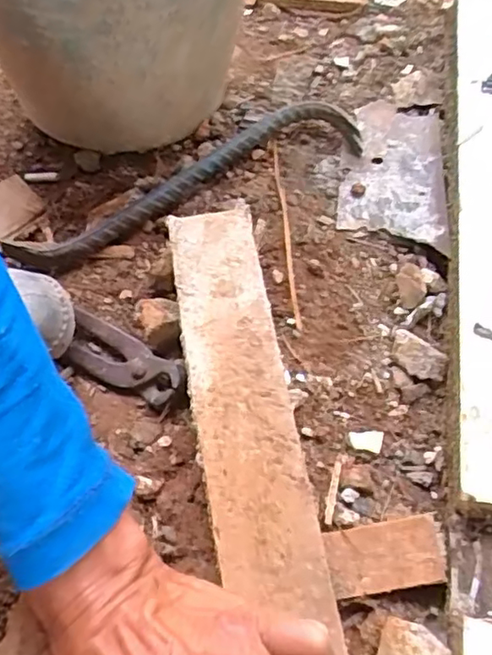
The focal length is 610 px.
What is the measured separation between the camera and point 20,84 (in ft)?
1.685

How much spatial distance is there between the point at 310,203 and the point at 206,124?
0.129 m

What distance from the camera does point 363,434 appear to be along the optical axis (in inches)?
15.01

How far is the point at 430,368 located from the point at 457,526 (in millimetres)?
103

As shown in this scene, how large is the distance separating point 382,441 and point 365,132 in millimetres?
279

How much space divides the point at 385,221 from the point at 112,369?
22.6cm

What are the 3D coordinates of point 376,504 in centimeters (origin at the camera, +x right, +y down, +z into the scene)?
(7.8, 10.5, 36.4)

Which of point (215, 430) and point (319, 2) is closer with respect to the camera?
point (215, 430)

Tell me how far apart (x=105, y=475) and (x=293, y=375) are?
15.6 cm

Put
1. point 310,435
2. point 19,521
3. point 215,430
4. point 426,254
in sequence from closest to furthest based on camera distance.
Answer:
1. point 19,521
2. point 215,430
3. point 310,435
4. point 426,254

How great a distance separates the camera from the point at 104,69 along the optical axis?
463mm

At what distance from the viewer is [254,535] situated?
318mm

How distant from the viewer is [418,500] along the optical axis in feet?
1.204

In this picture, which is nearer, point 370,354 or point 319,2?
point 370,354

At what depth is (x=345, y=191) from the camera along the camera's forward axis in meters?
0.484

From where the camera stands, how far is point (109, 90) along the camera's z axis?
0.482m

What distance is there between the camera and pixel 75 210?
1.696ft

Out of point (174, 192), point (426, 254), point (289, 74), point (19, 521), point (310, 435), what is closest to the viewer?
point (19, 521)

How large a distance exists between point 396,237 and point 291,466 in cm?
20.5

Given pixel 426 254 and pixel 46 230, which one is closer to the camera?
pixel 426 254

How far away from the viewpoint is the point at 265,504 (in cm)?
32.5

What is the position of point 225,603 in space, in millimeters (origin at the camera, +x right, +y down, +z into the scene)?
(-10, 129, 288)

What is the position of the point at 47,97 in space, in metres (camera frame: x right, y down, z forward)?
(-0.163, -0.189, 0.505)
